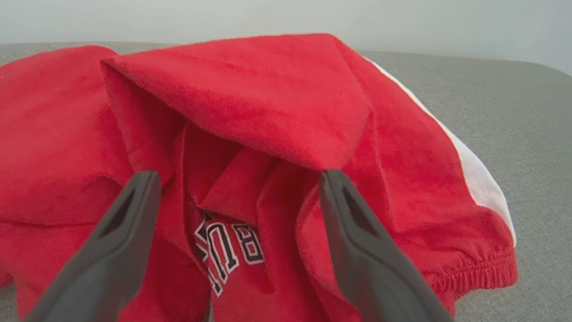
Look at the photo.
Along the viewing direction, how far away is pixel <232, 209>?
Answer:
13.0 cm
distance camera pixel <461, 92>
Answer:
46.0 cm
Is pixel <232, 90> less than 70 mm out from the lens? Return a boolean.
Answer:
False
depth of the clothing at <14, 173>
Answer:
14.3 cm
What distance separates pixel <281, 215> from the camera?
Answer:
12.7 cm
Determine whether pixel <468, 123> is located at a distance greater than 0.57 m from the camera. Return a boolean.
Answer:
False
